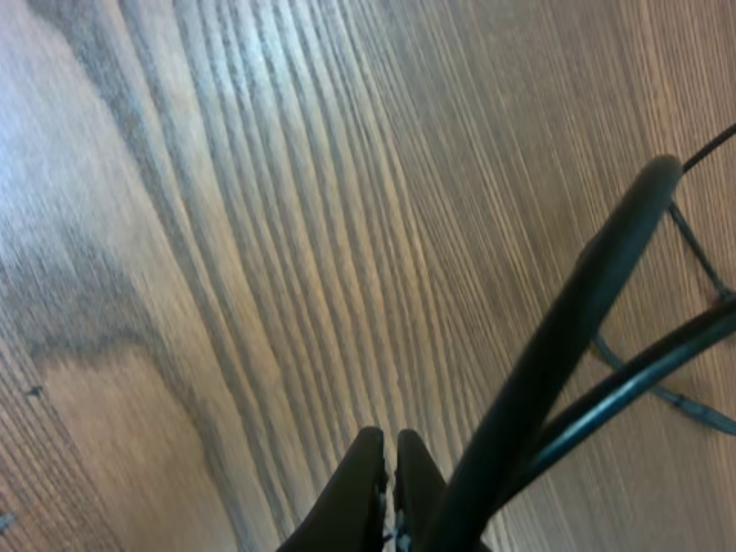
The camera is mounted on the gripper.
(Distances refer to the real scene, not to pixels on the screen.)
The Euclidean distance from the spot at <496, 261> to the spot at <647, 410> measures 11.7 cm.
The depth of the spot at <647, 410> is 24.3 cm.
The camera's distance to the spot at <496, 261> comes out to 21.6 cm.
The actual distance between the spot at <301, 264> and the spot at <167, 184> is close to 5.7 cm.
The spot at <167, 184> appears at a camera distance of 18.6 cm.
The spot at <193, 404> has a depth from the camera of 19.7 cm.
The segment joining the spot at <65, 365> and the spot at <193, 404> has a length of 4.7 cm.
